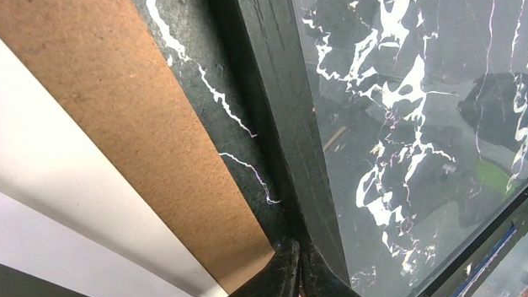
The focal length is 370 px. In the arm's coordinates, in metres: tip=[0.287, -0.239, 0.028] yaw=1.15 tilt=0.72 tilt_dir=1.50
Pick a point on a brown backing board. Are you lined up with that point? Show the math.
Brown backing board: pixel (79, 39)
Going straight down, the gripper lands at: (283, 232)
Gap right in the picture ≈ -0.052 m
Gap up in the picture ≈ 0.085 m
Picture right, in the arm's axes = (cos(yaw), sin(yaw)) = (cos(1.15), sin(1.15)) = (0.408, 0.913)
Picture up, in the arm's axes = (-sin(yaw), cos(yaw)) = (-0.913, 0.408)
Move = gap right · picture right + gap up · picture up = -0.052 · (0.408, 0.913) + 0.085 · (-0.913, 0.408) = (-0.099, -0.013) m
Target = tip + move = (0.287, -0.239) + (-0.099, -0.013) = (0.188, -0.252) m
Length of the move = √((-0.099)² + (-0.013)²) = 0.100 m
Lined up (within 0.02 m)? 0.100 ≥ 0.02, so no
